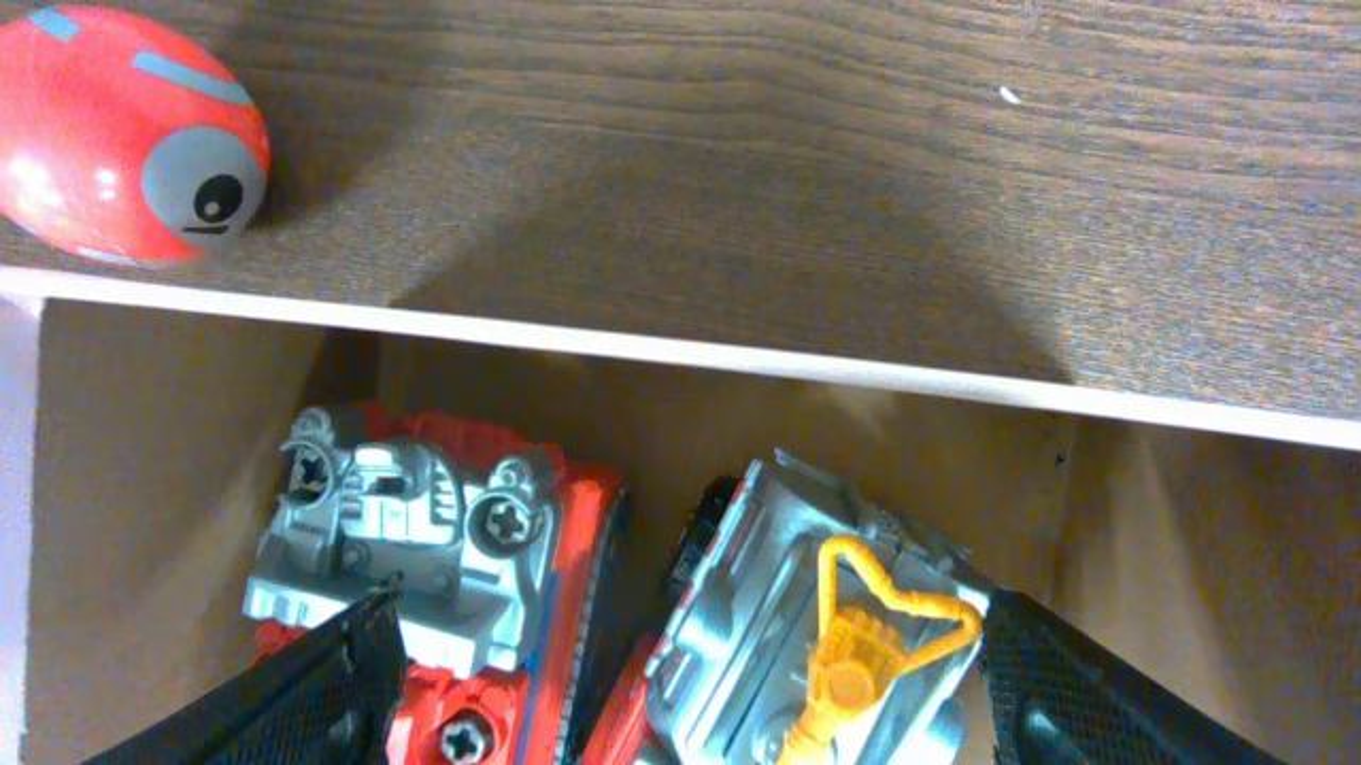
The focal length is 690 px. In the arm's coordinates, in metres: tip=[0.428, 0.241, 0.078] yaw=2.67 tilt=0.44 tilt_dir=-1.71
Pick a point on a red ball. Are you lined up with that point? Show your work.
Red ball: at (135, 139)
Where the gripper would land: (703, 560)
Offset right in the picture ≈ -0.133 m
Offset up in the picture ≈ 0.088 m
Picture right, in the arm's axes = (cos(yaw), sin(yaw)) = (cos(2.67), sin(2.67)) = (-0.891, 0.454)
Picture up, in the arm's axes = (-sin(yaw), cos(yaw)) = (-0.454, -0.891)
Move = offset right × picture right + offset up × picture up = -0.133 × (-0.891, 0.454) + 0.088 × (-0.454, -0.891) = (0.079, -0.139) m
Goal = tip + move = (0.428, 0.241) + (0.079, -0.139) = (0.507, 0.102) m
Distance to move = √(0.079² + (-0.139)²) = 0.160 m
Lined up (within 0.02 m)? 0.160 ≥ 0.02, so no
